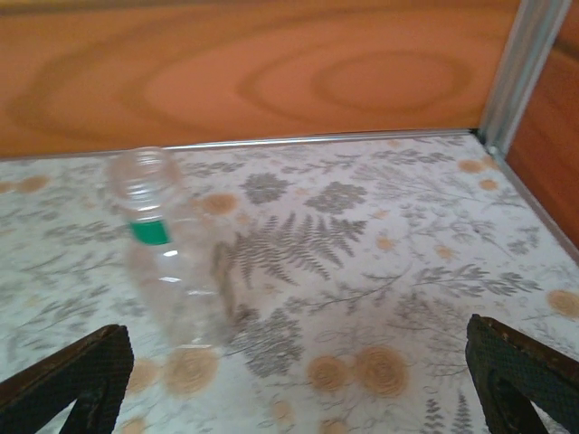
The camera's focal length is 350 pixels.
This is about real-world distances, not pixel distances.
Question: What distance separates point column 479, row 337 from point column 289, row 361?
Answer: around 8.1in

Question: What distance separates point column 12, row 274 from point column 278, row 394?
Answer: around 11.5in

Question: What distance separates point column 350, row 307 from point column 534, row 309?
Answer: around 6.1in

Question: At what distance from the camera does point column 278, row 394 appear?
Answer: around 10.0in

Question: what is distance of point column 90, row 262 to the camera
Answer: around 14.0in

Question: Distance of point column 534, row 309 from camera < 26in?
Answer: yes

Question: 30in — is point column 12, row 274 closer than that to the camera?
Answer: yes

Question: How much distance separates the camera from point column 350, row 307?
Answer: around 12.0in

